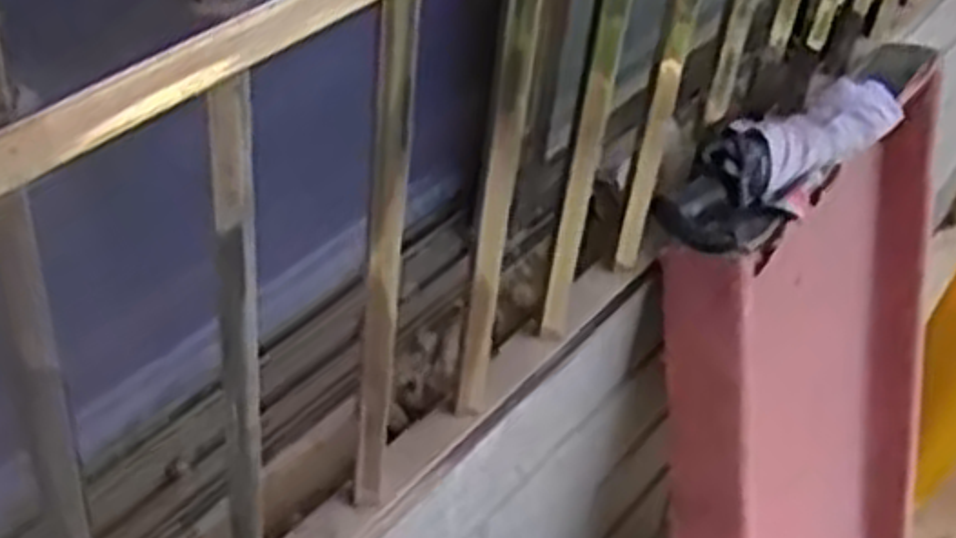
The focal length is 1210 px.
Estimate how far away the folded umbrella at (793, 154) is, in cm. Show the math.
Edges: (685, 246), (869, 79)
Actual span: about 22.1 cm
Apparent span = sqrt((869 - 685)^2 + (246 - 79)^2) = 248 px
Depth = focal length * actual span / apparent span = 1210 * 22.1 / 248 = 107.8 cm
